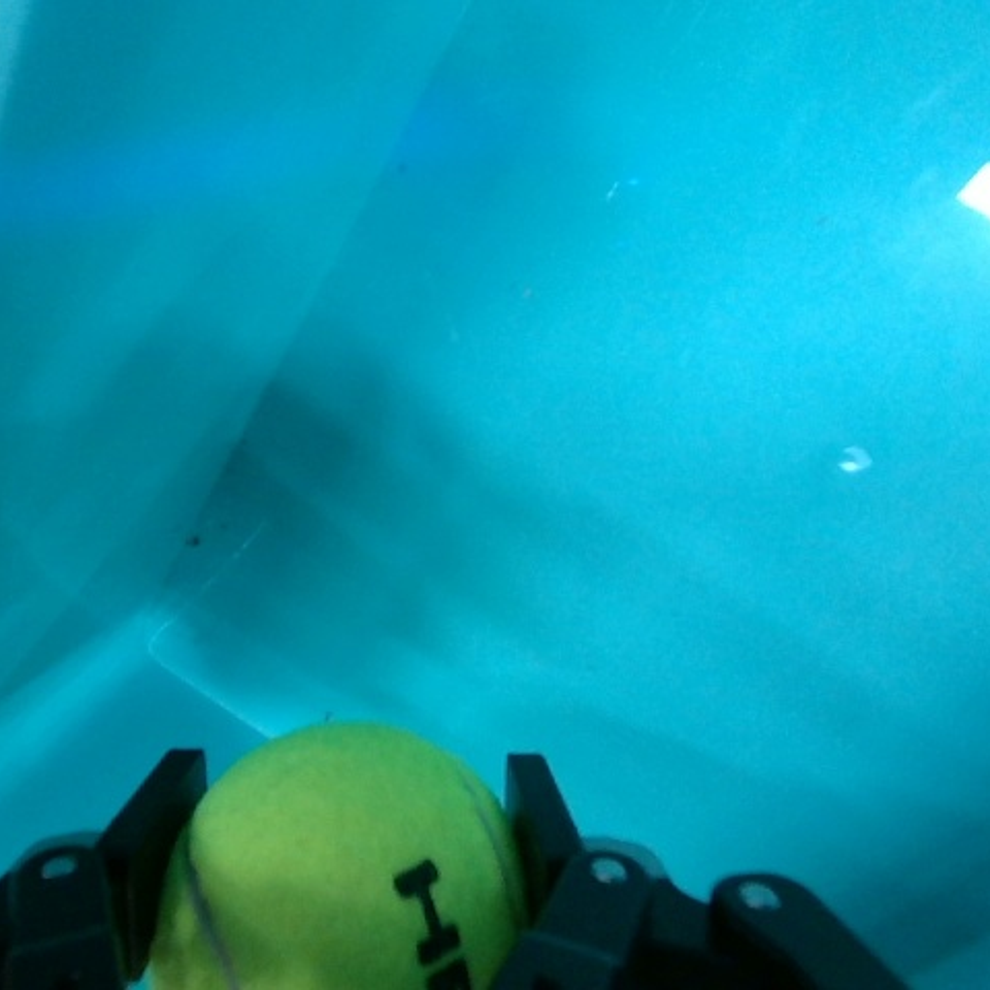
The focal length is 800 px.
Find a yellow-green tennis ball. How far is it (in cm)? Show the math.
Position in the image: (347, 861)
Endpoints: (172, 856), (516, 856)
Size in pixels = 516 - 172 = 344 px
Actual size ≈ 5.5 cm
Depth = focal length · actual size / size in pixels = 800 · 5.5 / 344 = 12.8 cm
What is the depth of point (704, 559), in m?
0.17
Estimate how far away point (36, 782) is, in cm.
17.7
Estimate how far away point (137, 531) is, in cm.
16.3
